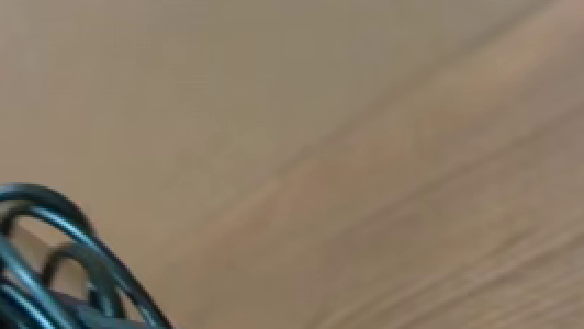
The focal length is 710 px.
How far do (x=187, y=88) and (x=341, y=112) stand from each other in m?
0.168

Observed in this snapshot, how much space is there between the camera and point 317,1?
66.5 cm

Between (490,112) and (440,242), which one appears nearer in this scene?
(440,242)

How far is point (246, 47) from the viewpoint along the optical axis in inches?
28.41

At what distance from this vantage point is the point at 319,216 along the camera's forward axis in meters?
0.670

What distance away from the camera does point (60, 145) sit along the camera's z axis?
0.907 m

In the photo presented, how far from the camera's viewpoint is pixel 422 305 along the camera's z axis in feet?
1.515

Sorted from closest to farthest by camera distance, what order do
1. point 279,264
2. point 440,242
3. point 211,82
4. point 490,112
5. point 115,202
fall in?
point 440,242, point 490,112, point 279,264, point 211,82, point 115,202

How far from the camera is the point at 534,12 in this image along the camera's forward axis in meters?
0.599

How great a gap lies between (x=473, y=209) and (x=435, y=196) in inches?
2.10

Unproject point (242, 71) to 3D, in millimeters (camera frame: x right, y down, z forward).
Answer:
(-49, -93, 742)

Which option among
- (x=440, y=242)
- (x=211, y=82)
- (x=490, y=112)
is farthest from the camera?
(x=211, y=82)

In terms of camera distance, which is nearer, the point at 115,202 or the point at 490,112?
the point at 490,112

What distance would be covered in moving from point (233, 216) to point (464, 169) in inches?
15.30

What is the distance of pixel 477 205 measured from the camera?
485 mm

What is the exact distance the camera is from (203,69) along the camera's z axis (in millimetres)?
754

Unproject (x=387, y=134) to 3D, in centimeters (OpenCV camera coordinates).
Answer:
(9.0, -2.7, 67.1)

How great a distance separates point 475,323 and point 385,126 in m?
0.300

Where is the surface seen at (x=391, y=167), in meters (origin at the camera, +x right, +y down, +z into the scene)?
(0.088, 0.004, 0.620)

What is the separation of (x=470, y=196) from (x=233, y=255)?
0.342 meters

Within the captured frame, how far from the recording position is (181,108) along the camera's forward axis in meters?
0.801

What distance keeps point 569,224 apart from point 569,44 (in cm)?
17.9

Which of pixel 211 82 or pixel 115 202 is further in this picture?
pixel 115 202
